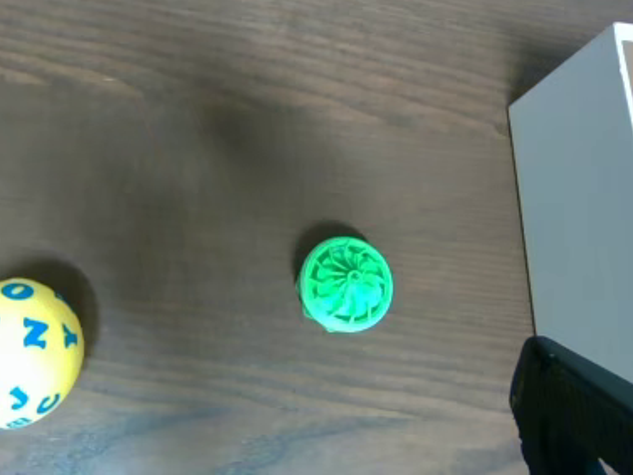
Is the lettered ball's pixel column index in the image lower than the green round toy's? Answer: yes
A stop to keep the lettered ball from being dragged toward the gripper should go on which side of the lettered ball, left or right, in the camera's view? Answer: right
Would a rightward sideways sweep of the gripper, in the camera's view, be the direction that could clip the green round toy? Answer: yes
